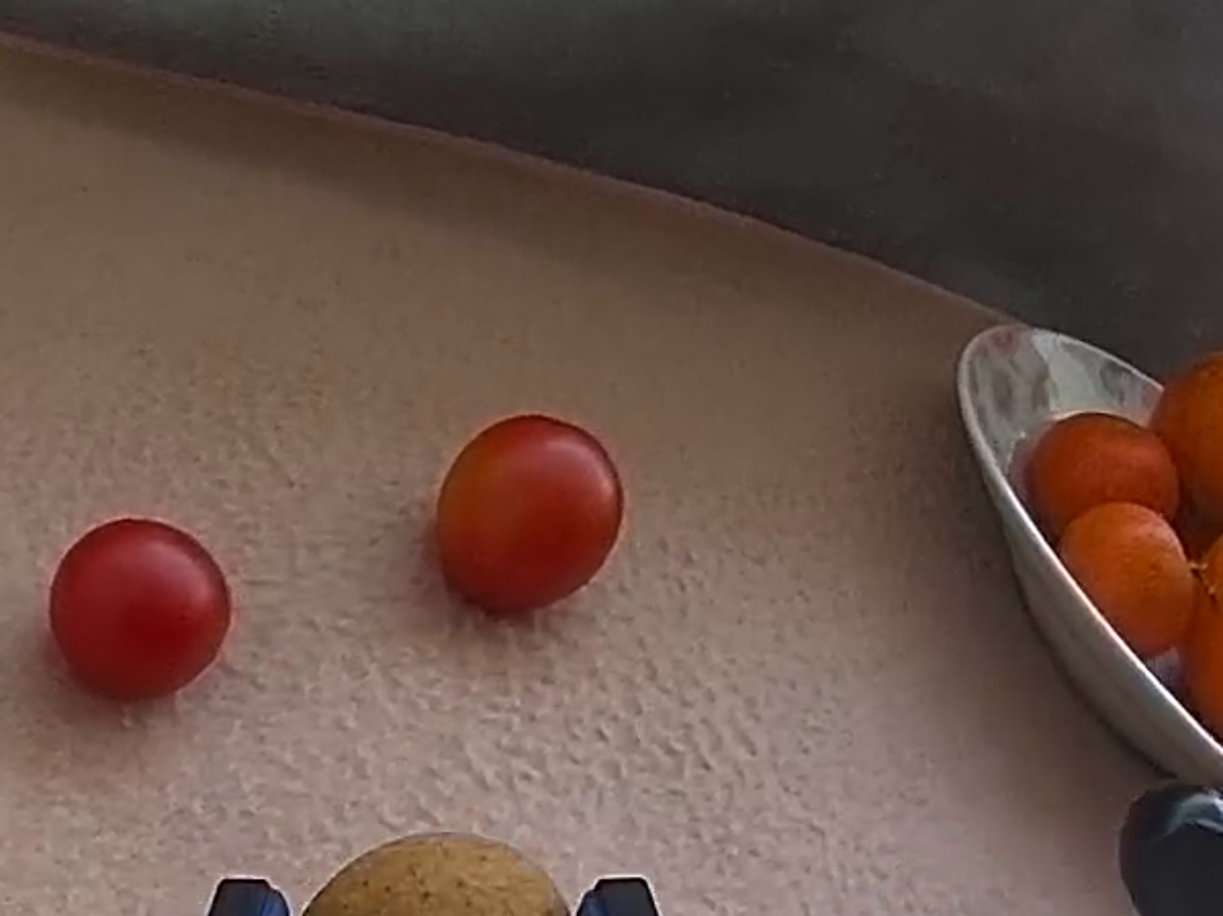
Should a person facing the camera turn left to look at the grey cushion @ [997, 21]?
yes
Would the flowered white plate @ [1021, 381] appear on the left or right if this photo were shown mirrored?
left
